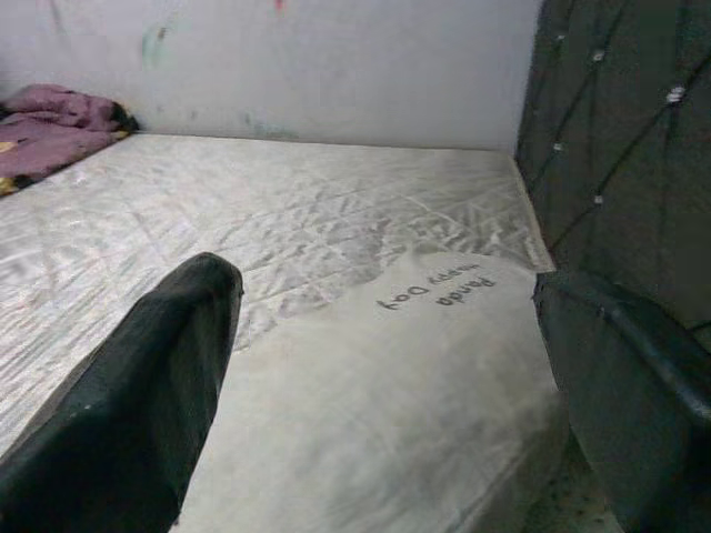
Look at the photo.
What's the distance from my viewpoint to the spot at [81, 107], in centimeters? ~146.9cm
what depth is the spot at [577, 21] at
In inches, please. ~32.5in
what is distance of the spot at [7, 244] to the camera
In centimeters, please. ~94.0cm
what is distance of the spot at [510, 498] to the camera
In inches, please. ~14.2in
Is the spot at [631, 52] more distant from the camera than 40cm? yes
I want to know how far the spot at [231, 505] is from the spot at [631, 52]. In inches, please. ~27.2in
